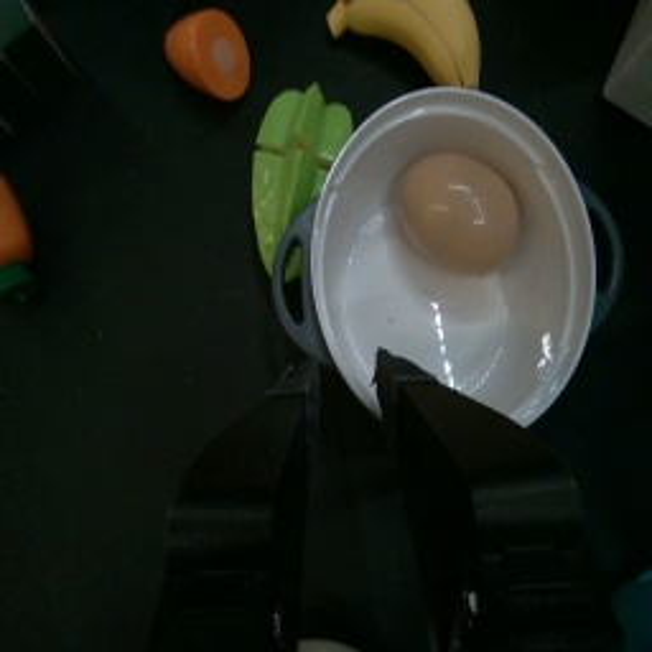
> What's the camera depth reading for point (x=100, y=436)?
219mm
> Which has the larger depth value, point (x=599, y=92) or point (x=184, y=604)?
point (x=599, y=92)
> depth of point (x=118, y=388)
223mm
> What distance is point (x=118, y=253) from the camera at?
236mm
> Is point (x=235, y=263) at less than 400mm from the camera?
yep
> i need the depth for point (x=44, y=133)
253mm
